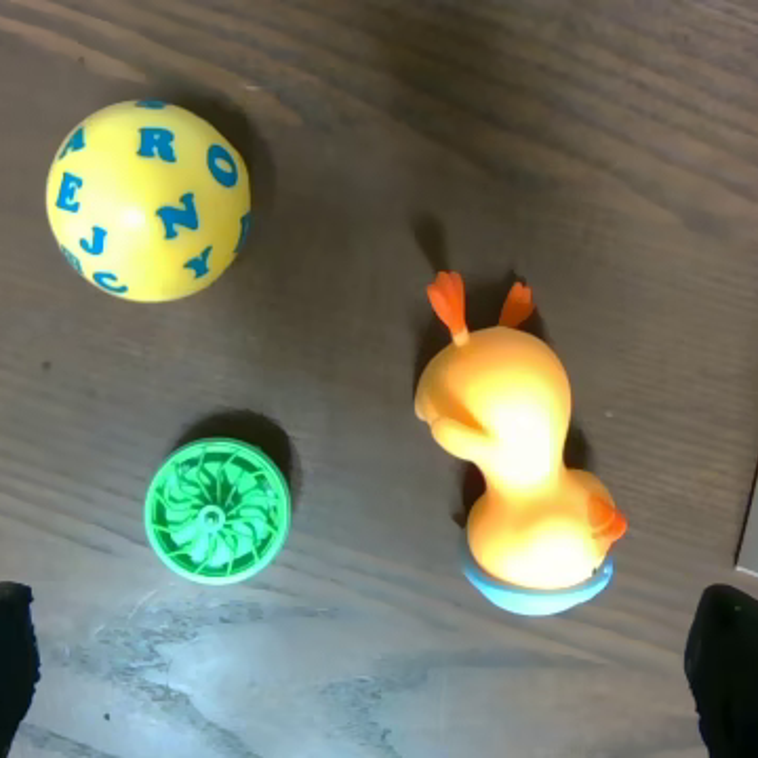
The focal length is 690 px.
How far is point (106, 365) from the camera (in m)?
0.263
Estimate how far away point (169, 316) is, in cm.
26.5
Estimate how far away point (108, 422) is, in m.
0.263
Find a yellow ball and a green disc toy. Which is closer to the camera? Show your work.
Yellow ball: at (148, 177), depth ≈ 20.2 cm
Green disc toy: at (217, 495), depth ≈ 24.0 cm
Comparison: 20.2 < 24.0
Answer: yellow ball
